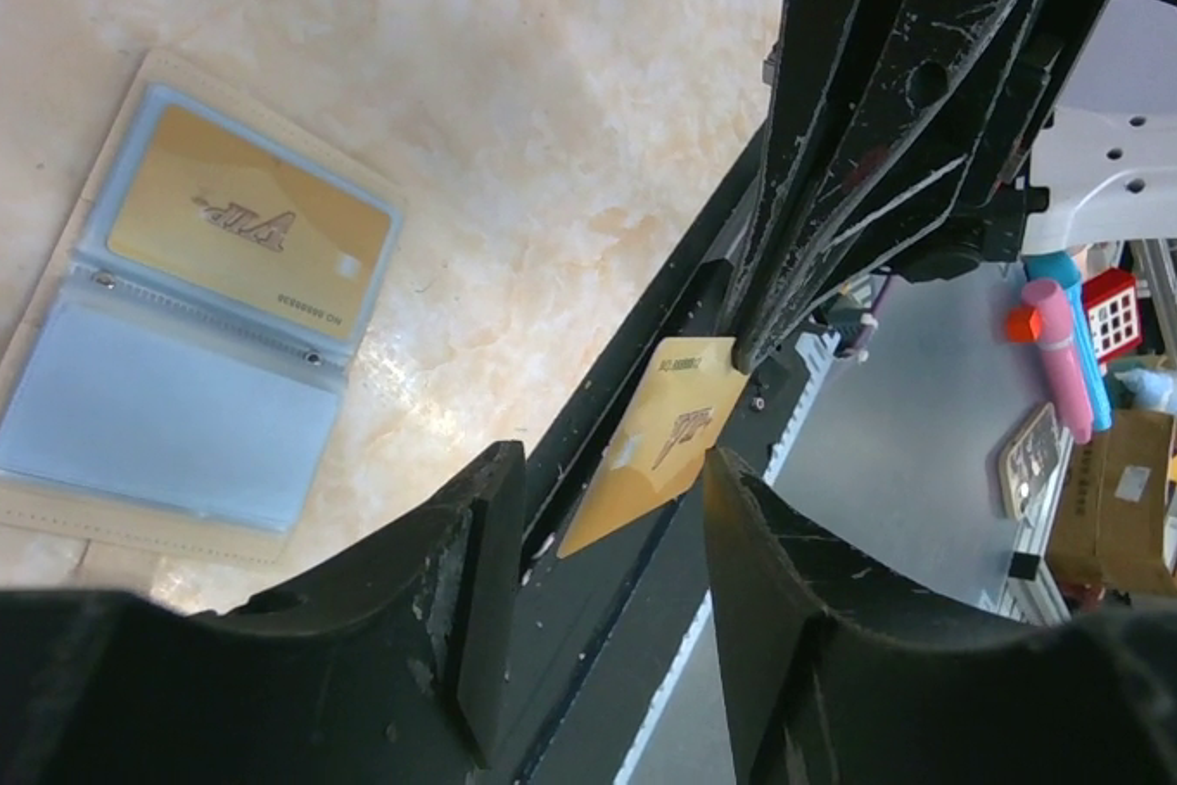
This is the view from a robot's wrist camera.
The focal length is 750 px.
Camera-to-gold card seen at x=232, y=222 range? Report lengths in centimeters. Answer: 26.1
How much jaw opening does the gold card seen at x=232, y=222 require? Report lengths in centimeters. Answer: 5.4
